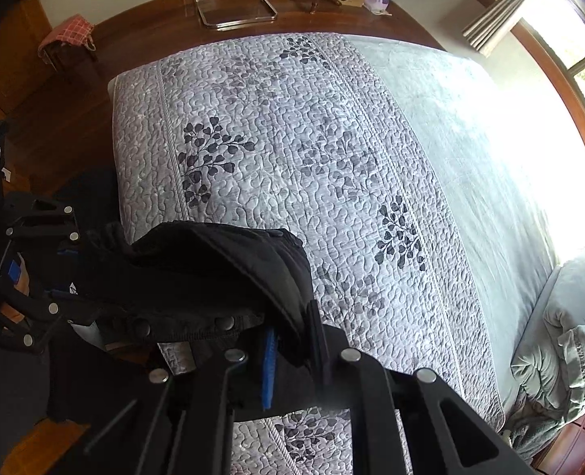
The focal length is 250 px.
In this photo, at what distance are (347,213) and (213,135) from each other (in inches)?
13.15

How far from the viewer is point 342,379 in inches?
2.82

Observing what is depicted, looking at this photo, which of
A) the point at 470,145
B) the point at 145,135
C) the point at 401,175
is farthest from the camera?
the point at 470,145

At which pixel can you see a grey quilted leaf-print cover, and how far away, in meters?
[331,166], 0.530 meters

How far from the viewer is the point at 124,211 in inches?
16.94

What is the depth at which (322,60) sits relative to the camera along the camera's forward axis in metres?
0.599

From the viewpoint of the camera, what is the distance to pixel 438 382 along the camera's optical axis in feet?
0.195

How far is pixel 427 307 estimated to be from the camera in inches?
20.26

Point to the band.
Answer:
[194,327]

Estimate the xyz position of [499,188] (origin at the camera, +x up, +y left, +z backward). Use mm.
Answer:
(198, -782, -675)

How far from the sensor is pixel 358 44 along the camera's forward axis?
0.666 metres

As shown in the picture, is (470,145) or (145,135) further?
(470,145)

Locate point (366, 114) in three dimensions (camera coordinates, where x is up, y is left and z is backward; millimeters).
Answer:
(334, -197, -587)

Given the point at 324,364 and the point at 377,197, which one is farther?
the point at 377,197

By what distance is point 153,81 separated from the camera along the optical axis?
1.601 ft

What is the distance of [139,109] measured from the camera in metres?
0.467

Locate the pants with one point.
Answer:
(209, 266)

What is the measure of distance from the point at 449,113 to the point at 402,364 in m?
0.844

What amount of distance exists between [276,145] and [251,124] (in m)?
0.081

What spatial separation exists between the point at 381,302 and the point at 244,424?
15.38 inches
